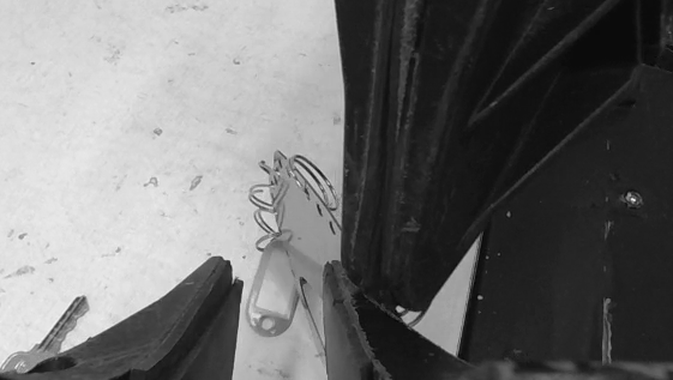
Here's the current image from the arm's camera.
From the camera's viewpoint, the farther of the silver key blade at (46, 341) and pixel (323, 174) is pixel (323, 174).
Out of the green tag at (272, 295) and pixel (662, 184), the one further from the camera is pixel (662, 184).
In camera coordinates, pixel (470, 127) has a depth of 10.1 cm.
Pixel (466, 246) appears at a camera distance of 11.1 cm.
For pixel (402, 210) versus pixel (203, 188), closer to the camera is pixel (402, 210).
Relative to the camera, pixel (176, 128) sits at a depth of 30.5 cm.
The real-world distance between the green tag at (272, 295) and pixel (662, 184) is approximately 24.3 cm.
